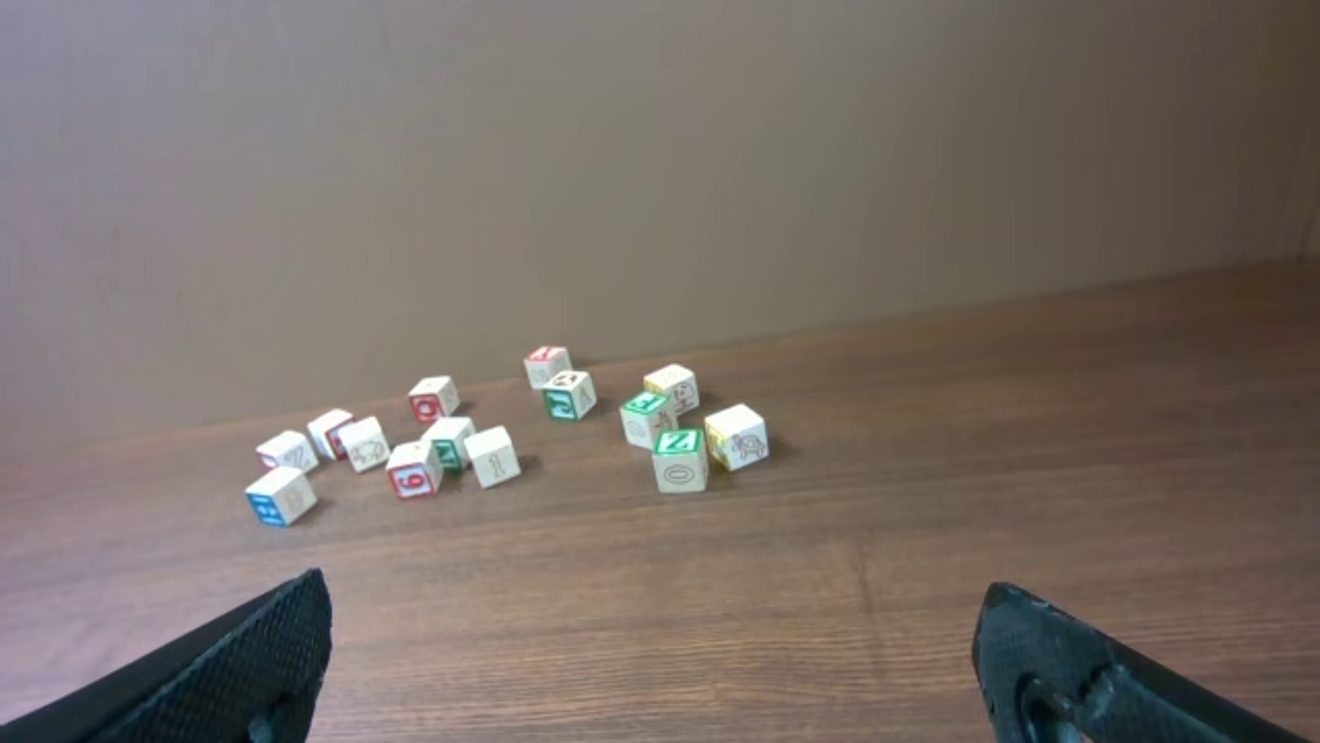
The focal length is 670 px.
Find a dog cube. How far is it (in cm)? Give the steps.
Pixel: (281, 496)
Edges: (267, 472), (294, 518)
Span in pixels = sqrt((294 - 267)**2 + (518 - 472)**2) = 53 px
Physical span ~ 4.0 cm
Depth = focal length * physical span / span in pixels = 670 * 4.0 / 53 = 50.6 cm
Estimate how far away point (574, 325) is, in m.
0.63
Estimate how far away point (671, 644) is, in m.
0.33
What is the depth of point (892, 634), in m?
0.30
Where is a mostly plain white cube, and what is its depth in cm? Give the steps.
Pixel: (491, 453)
Edges: (484, 433), (502, 481)
Span in pixels = sqrt((502 - 484)**2 + (481 - 433)**2) = 51 px
Physical span ~ 3.7 cm
Depth = focal length * physical span / span in pixels = 670 * 3.7 / 51 = 48.6 cm
